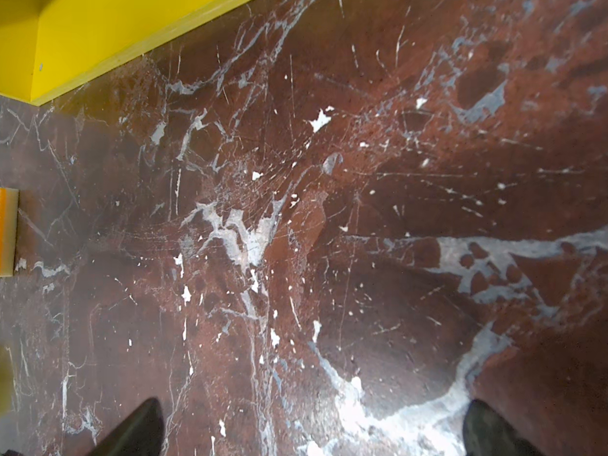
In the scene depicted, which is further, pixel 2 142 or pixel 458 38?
pixel 2 142

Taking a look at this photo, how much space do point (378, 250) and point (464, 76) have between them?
75mm

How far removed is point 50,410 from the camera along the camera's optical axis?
1.166 ft

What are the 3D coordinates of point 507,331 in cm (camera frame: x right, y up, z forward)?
(7.3, -3.5, 11.6)

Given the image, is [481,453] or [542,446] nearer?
[481,453]

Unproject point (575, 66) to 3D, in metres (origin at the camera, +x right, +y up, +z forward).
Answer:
(0.092, 0.051, 0.109)

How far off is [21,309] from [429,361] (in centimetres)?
52.2

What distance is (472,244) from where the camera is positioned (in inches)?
4.91

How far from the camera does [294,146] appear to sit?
0.591 feet

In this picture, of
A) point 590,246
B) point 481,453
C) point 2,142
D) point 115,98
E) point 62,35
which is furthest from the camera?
point 2,142

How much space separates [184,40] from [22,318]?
40.7 cm

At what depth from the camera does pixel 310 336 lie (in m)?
0.166

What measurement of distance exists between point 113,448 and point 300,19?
0.194 meters

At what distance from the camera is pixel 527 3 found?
4.68 inches

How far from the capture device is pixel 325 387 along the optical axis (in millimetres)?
158

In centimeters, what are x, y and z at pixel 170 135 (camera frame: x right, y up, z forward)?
(-10.3, 6.7, 25.5)

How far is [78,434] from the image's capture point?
312 mm

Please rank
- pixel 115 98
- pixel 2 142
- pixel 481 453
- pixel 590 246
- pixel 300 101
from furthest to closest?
pixel 2 142
pixel 115 98
pixel 300 101
pixel 590 246
pixel 481 453

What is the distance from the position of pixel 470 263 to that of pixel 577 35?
8.1 cm

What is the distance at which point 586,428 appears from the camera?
0.102 metres

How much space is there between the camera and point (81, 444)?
307 millimetres

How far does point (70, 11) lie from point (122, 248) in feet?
0.910
